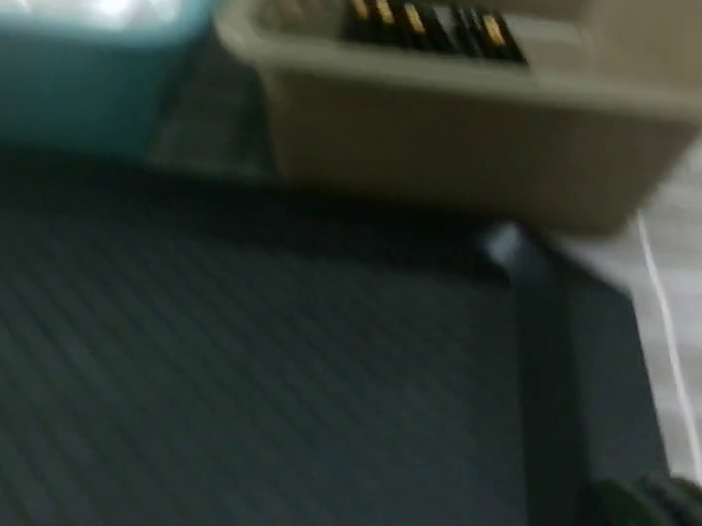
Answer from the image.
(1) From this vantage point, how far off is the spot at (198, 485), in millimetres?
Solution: 298
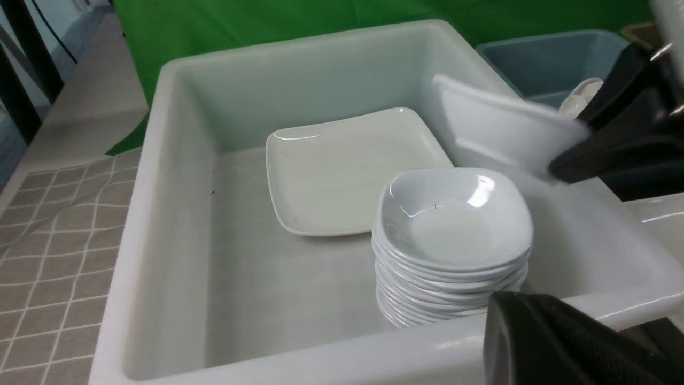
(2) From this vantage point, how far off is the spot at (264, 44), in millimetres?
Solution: 705
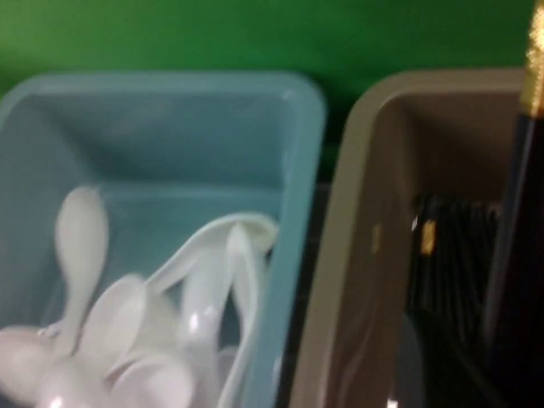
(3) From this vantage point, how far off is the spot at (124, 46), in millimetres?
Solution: 320
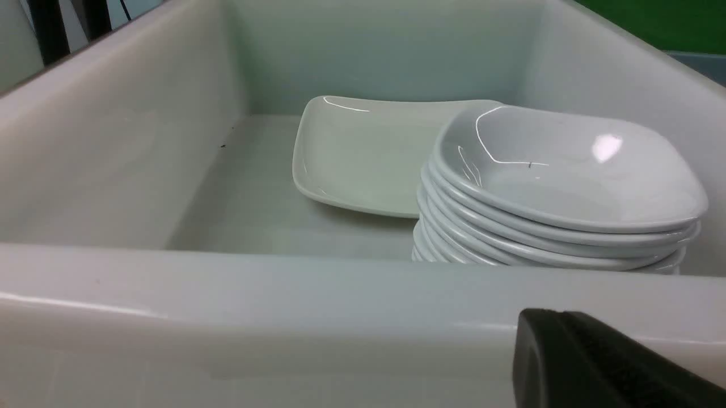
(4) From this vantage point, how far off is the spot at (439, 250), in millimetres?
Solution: 259
